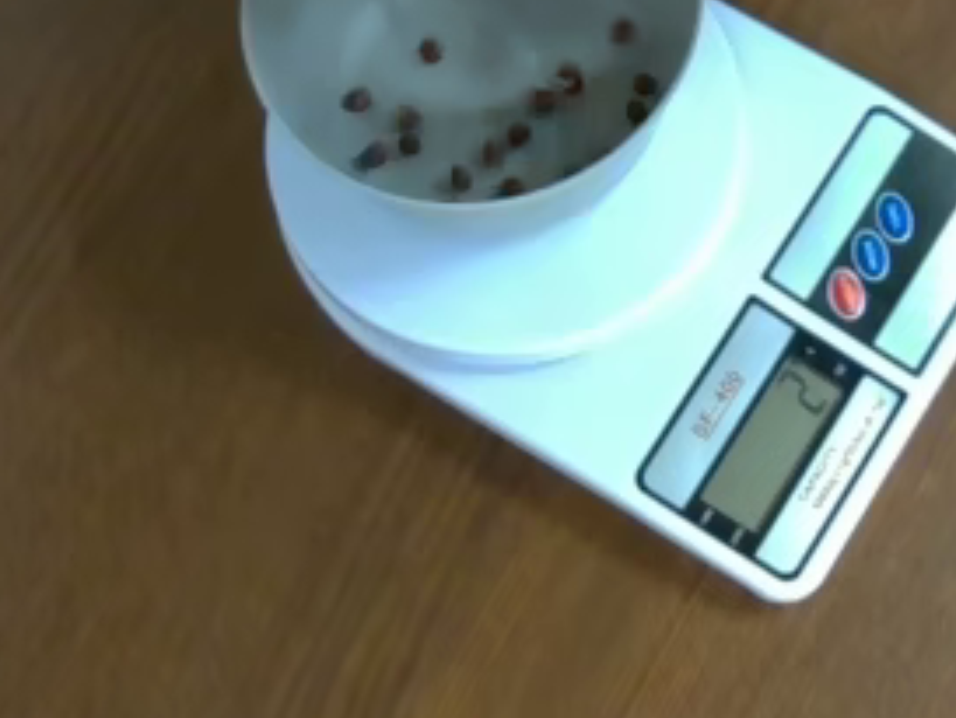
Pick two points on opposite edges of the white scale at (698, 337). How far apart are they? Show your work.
True size ≈ 15.3 cm
Edge pixels: (498, 430), (752, 18)
Apparent size = √((752 − 498)² + (430 − 18)²) = 484 px
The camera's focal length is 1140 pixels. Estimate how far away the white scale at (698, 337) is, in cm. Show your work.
Depth = focal length × true size ÷ apparent size = 1140 × 15.3 ÷ 484 = 36.0 cm
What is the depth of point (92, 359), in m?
0.369
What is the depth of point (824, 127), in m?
0.349
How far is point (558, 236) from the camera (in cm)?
32.7
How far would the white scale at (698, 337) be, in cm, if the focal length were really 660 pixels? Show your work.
Depth = focal length × true size ÷ apparent size = 660 × 15.3 ÷ 484 = 20.9 cm
